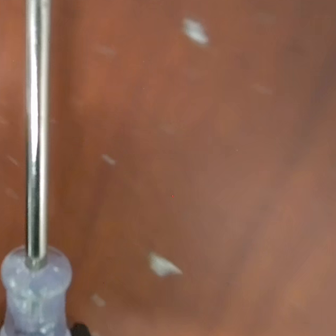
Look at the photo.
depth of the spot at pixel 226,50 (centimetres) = 8.4
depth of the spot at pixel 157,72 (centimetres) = 8.0
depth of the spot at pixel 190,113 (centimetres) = 8.7
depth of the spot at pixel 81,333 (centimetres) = 9.0
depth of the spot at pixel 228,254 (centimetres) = 10.7
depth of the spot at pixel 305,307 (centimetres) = 12.3
